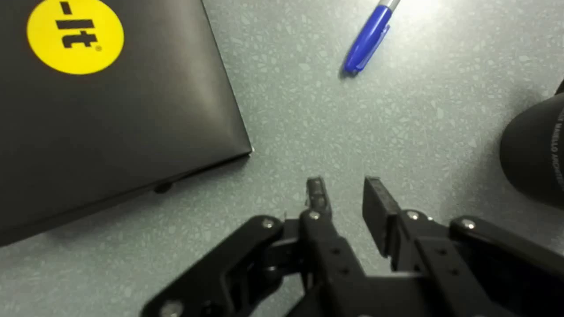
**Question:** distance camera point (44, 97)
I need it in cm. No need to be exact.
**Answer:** 19 cm

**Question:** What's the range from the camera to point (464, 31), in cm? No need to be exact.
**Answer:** 24 cm

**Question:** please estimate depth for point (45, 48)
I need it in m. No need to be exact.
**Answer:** 0.19 m

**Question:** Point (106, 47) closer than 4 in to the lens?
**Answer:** No

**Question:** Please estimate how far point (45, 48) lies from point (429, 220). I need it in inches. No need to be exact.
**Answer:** 9 in

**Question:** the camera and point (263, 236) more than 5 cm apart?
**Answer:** Yes

